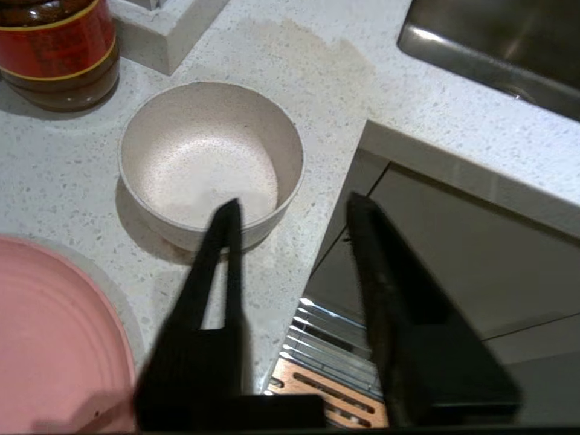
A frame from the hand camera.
**Question:** How much larger is the depth of the spot at [275, 86] than that of the spot at [37, 236]? Roughly is fine.
**Answer:** Just about 10 centimeters.

**Question:** How much further away from here is the spot at [325, 173] than the spot at [110, 267]? Roughly is fine.
**Answer:** It's 7 centimeters farther away.

**Question:** What is the direct line distance between the spot at [69, 164] and the spot at [250, 214]? Roughly is fine.
**Answer:** I'd say 14 centimeters.

